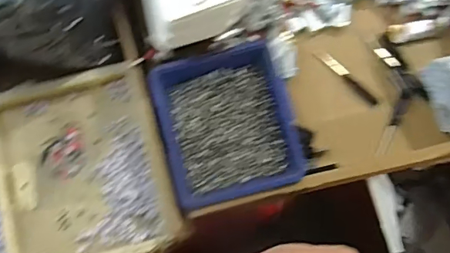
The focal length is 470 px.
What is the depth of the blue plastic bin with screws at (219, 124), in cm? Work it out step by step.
Edges: (202, 55), (241, 197)
Actual size ~ 14.9 cm
Apparent size = sqrt((241 - 202)**2 + (197 - 55)**2) = 147 px
Depth = focal length * actual size / apparent size = 470 * 14.9 / 147 = 47.6 cm
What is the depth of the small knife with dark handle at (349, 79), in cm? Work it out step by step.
Edges: (318, 52), (377, 103)
Actual size ~ 8.5 cm
Apparent size = sqrt((377 - 318)**2 + (103 - 52)**2) = 78 px
Depth = focal length * actual size / apparent size = 470 * 8.5 / 78 = 51.2 cm
